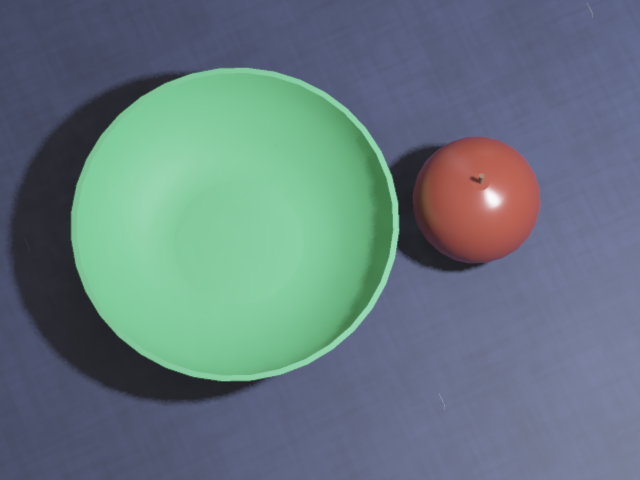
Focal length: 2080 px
- Has the bowl at (235, 224) got more than 50 cm of space between it and the camera? (yes/no)
= Yes
- How far from the camera would you say the point at (117, 324) is in centimeters? Number only.
= 112.5
- distance from camera to the point at (603, 428) in centimeters? Number only.
= 115.0
- How far away does the point at (159, 362) sit from the point where this was shot in centimeters? Number only.
= 111.6
- How far apart are the bowl at (235, 224) and the point at (54, 396) in real space, point to point in centimeters? Number only.
= 14.0
- Give the depth of the point at (370, 161) relative to the camera. I need it in centimeters. Number only.
= 115.8
- Not the pixel distance, the real one: how far is the point at (159, 362) from the point at (603, 428) in centimeters? Number only.
= 24.8
